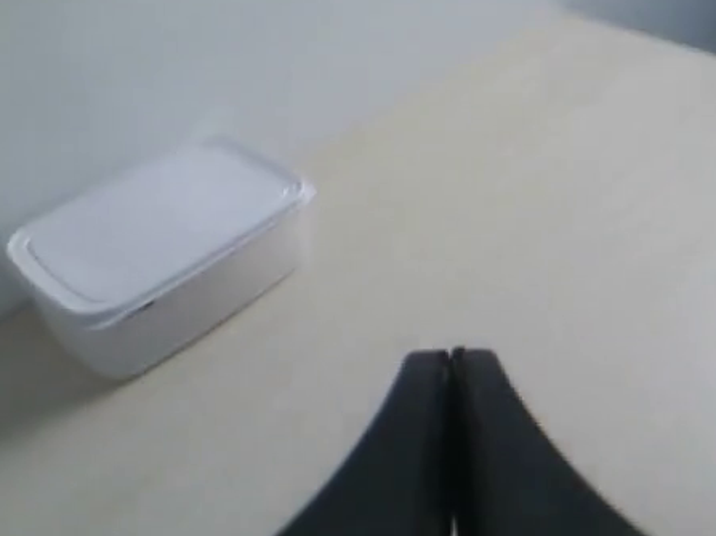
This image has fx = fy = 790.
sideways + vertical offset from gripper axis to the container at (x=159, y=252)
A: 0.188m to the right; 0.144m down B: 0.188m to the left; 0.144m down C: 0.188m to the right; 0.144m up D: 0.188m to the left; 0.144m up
B
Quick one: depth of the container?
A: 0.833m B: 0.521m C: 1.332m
B
